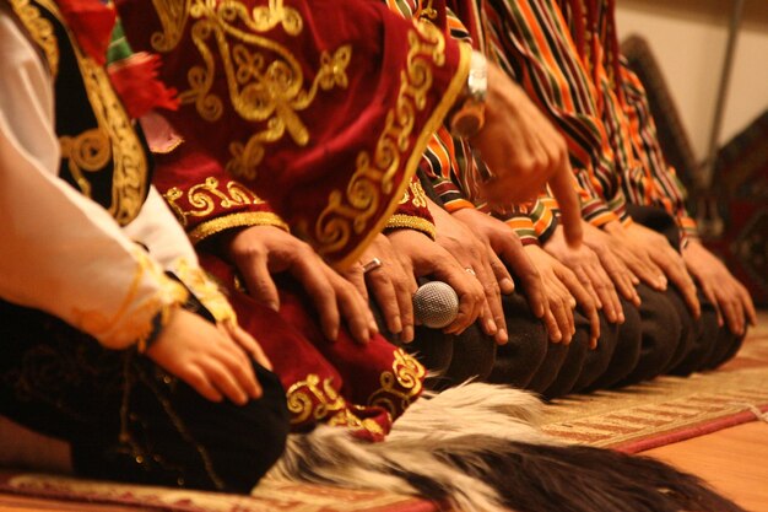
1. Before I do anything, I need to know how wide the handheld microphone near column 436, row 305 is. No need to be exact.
About 5 centimeters
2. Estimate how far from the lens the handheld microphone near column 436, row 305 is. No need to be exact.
About 203 centimeters
